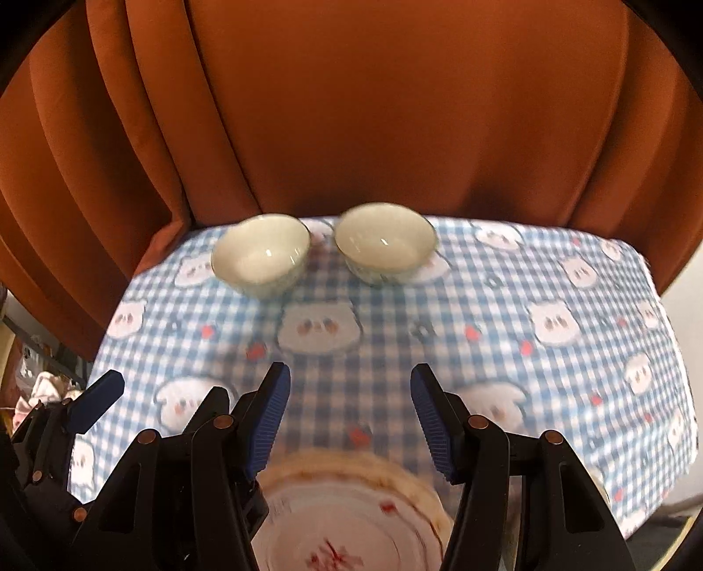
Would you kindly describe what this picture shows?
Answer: Black gripper fingers reach over a table with a blue and white checked cloth patterned with cartoon animal faces, where two pale bowls stand near an orange-brown curtain and a decorated plate lies in the foreground.
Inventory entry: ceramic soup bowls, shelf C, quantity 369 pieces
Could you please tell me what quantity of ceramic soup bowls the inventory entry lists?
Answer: The entry lists 369 pieces.
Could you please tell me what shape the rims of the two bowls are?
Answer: The rims of both bowls are round.
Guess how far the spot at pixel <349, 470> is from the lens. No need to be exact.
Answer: Measured from the camera, the spot at pixel <349, 470> is 188 mm away.
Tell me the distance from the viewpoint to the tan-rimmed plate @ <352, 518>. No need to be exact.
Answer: The tan-rimmed plate @ <352, 518> is at a depth of 172 mm.
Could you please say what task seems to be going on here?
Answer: A robot or hand-held gripper seems to be handling or arranging dishes on a table.
